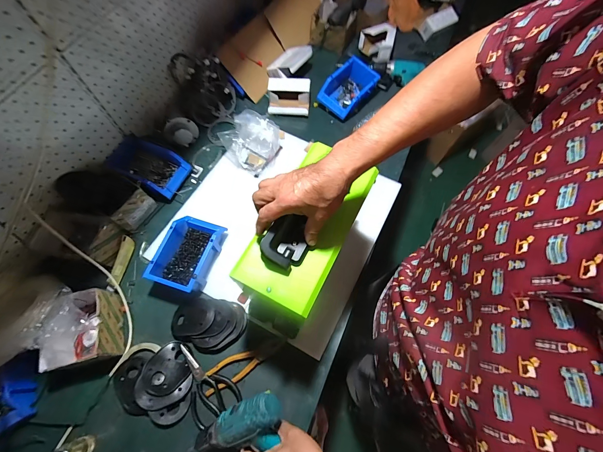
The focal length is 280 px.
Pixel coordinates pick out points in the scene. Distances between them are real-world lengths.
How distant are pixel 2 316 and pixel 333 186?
664 millimetres

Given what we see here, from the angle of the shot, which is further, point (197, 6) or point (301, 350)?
point (197, 6)

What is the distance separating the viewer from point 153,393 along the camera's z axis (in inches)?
22.55

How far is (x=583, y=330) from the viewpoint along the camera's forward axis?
0.16 m

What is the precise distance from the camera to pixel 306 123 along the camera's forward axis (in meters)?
0.92

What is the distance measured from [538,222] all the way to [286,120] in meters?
0.81

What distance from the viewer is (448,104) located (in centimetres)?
32.9

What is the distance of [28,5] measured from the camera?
0.48 meters

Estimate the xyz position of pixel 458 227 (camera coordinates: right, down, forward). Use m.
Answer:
(0.169, 0.002, 0.301)

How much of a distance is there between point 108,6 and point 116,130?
266mm

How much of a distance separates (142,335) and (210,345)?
17.4cm

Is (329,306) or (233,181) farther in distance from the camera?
(233,181)

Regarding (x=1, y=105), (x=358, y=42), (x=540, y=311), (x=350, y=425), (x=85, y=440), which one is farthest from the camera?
(x=350, y=425)

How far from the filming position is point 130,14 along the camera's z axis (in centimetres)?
64.3

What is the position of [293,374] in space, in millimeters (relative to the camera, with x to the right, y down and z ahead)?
(-18, 333, 624)

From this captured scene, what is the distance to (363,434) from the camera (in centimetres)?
121.8

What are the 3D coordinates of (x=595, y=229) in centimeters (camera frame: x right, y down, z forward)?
(17.3, 0.2, 16.4)

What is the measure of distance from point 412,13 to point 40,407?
65.59 inches

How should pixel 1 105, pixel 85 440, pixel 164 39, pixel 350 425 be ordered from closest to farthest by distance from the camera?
1. pixel 1 105
2. pixel 85 440
3. pixel 164 39
4. pixel 350 425

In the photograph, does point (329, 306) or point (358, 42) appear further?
point (358, 42)

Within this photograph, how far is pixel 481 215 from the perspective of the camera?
10.32 inches

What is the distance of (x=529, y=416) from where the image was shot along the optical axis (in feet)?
0.59

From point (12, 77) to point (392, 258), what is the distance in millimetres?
1540
